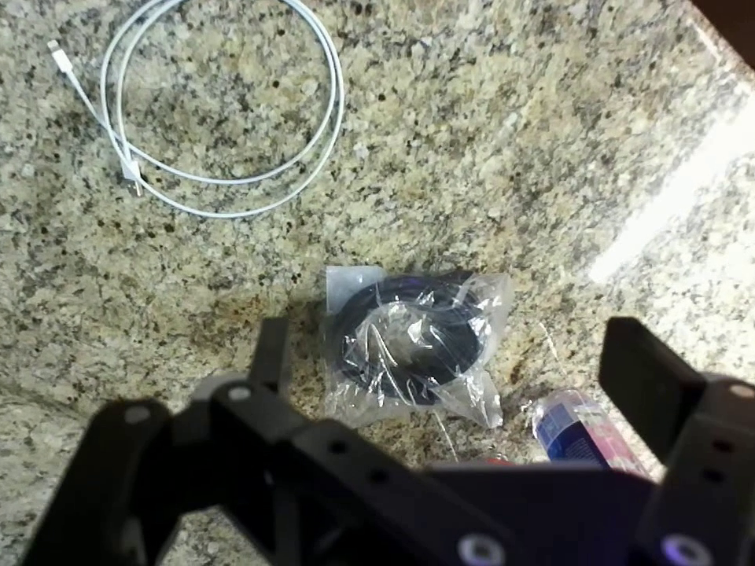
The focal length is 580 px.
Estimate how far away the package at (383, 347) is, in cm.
50.1
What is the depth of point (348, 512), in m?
0.081
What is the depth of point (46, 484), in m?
0.406
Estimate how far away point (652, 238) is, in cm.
49.6
